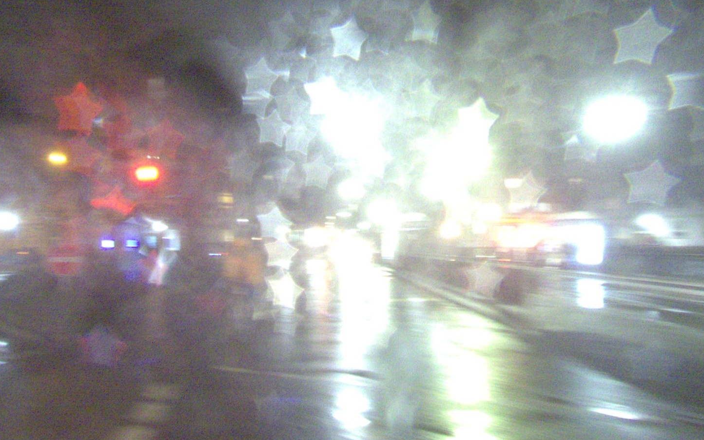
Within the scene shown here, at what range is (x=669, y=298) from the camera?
44.4 ft

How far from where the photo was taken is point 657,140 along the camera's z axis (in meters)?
53.4

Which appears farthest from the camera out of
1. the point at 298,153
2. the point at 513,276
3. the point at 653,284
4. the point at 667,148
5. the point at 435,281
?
the point at 667,148

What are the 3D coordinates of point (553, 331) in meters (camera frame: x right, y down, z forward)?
(3.21, 1.75, 7.99)

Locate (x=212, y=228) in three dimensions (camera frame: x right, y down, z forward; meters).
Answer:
(-15.51, 0.87, 53.05)

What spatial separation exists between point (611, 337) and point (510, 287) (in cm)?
244

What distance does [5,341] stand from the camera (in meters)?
8.15

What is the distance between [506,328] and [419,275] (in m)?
10.5

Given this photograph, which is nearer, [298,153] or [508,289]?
[508,289]

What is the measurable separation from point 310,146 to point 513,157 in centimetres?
3388

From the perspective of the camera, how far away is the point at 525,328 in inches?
331

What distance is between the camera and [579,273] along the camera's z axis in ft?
82.1

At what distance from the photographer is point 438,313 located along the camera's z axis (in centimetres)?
1068

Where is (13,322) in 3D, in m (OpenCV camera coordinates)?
(-6.51, 1.92, 8.83)

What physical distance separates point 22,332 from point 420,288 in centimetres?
1132

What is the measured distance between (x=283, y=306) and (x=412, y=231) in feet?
51.4

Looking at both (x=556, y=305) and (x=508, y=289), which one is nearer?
(x=508, y=289)

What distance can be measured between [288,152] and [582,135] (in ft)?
115

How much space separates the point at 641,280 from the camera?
18.3m

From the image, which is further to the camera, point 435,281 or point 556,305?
point 435,281

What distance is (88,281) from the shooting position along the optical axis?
9438 millimetres

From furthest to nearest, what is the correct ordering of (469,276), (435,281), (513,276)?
(435,281), (469,276), (513,276)

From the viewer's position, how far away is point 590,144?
57202 millimetres
